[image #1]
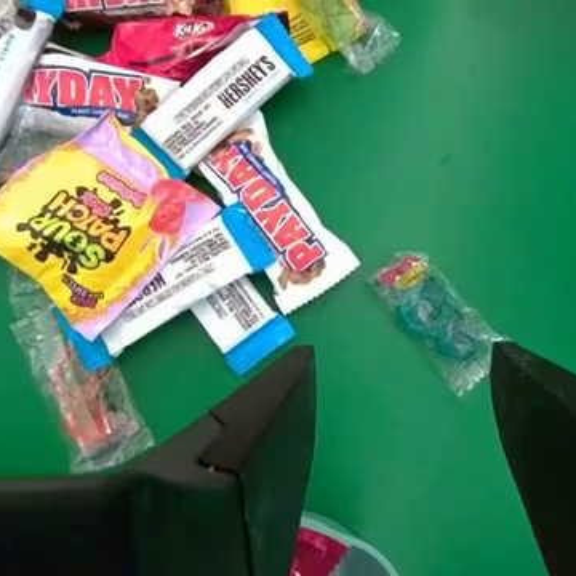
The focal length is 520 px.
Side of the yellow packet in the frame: left.
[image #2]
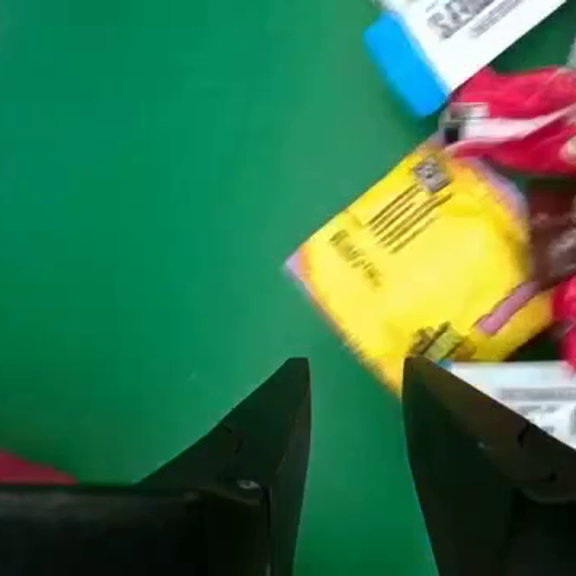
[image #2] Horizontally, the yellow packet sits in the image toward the right.
